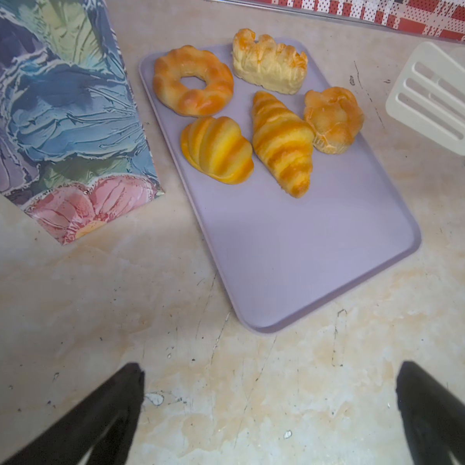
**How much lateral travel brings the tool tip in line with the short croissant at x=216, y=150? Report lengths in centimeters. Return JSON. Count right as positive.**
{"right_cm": -5.5}

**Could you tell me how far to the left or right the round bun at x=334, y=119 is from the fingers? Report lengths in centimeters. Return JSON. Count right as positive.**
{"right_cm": 8.9}

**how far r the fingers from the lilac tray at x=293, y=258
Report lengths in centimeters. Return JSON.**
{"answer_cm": 21.5}

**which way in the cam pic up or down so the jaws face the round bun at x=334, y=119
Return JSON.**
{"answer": "up"}

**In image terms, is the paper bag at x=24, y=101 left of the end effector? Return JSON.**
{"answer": true}

